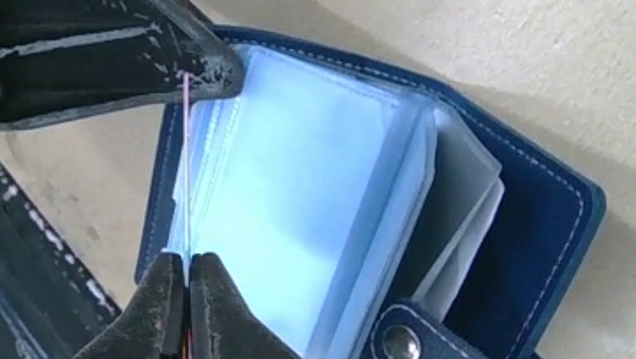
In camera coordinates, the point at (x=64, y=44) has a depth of 204 mm.
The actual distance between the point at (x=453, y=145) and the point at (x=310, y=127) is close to 43 mm.
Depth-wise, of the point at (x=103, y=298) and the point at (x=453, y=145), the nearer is the point at (x=453, y=145).
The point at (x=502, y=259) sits 190 mm from the camera.
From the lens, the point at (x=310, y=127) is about 224 mm away.
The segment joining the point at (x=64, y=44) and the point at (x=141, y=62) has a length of 24 mm.
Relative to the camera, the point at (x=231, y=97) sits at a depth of 235 mm.
